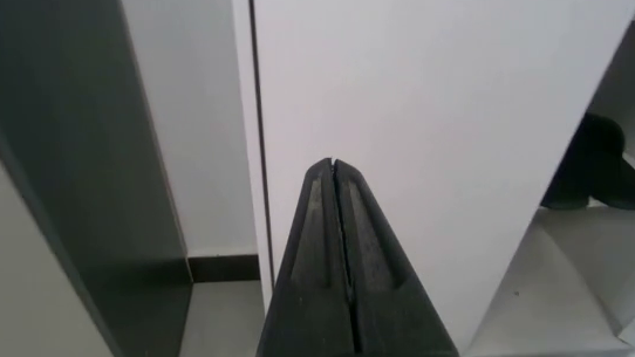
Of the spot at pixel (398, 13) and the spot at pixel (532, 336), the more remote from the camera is the spot at pixel (532, 336).
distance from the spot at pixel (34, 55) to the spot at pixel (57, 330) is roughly 320 mm
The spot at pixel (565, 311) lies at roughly 631 mm from the camera.
